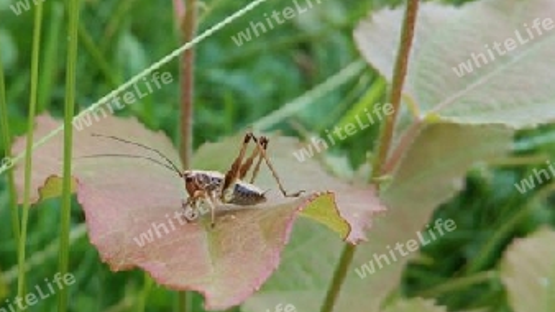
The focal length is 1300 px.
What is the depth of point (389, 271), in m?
0.27
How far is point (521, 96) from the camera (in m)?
0.25
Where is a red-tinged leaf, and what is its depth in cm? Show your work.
Position in the image: (160, 219)
Edge pixels: (18, 179), (363, 238)
Apparent size = √((363 - 18)² + (238 - 179)²) = 350 px
Actual size ≈ 5.8 cm
Distance from the camera = focal length × actual size / apparent size = 1300 × 5.8 / 350 = 21.5 cm
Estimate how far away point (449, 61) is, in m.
0.26
